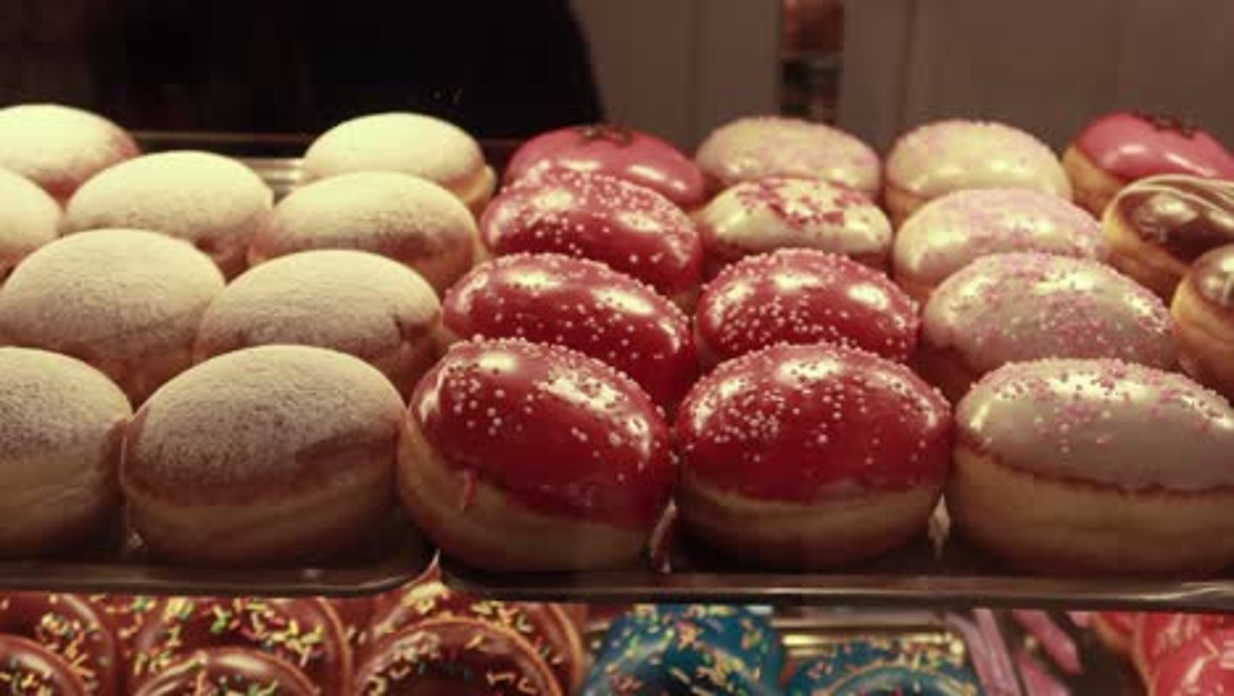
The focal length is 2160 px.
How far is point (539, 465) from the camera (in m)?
0.644
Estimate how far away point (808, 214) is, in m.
0.838
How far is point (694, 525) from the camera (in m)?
0.671
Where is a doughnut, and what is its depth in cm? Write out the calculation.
Location: (262, 457)
Edges: (125, 494), (402, 417)
Size in pixels = √((402 − 125)² + (494 − 417)²) = 288 px
Actual size ≈ 8.8 cm
Distance from the camera = focal length × actual size ÷ size in pixels = 2160 × 8.8 ÷ 288 = 66.0 cm
